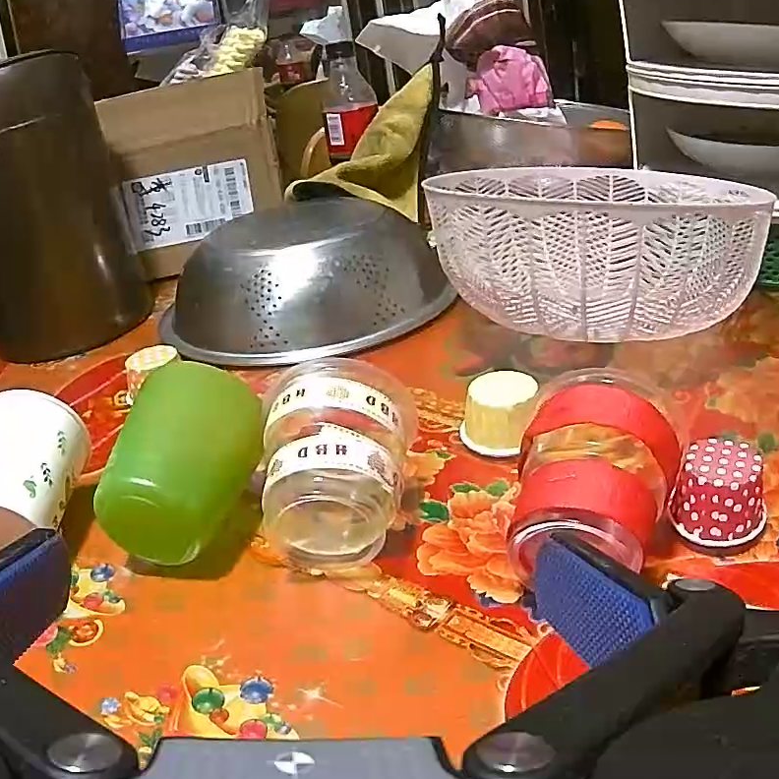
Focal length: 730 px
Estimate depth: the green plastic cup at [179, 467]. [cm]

32.7 cm

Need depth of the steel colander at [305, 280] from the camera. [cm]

54.3 cm

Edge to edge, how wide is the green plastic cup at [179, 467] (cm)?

6.6 cm

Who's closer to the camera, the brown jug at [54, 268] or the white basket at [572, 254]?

the white basket

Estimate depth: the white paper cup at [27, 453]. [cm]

35.4 cm

